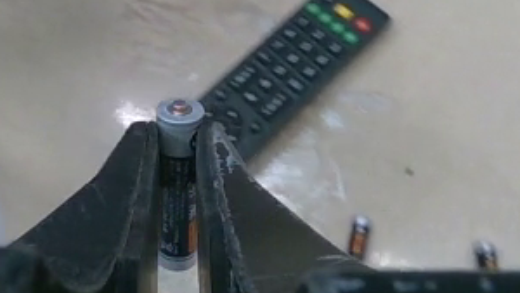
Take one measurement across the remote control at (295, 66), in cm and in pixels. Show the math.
Actual span ≈ 4.7 cm
Edges: (267, 36), (320, 91)
Span in pixels = √((320 − 267)² + (91 − 36)²) = 76 px
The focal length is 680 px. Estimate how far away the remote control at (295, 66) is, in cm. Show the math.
Depth = focal length × actual span ÷ span in pixels = 680 × 4.7 ÷ 76 = 42.1 cm
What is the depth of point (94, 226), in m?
0.089
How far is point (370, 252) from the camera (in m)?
0.366
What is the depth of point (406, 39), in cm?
41.0
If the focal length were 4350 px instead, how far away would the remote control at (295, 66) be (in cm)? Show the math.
Depth = focal length × actual span ÷ span in pixels = 4350 × 4.7 ÷ 76 = 269.0 cm
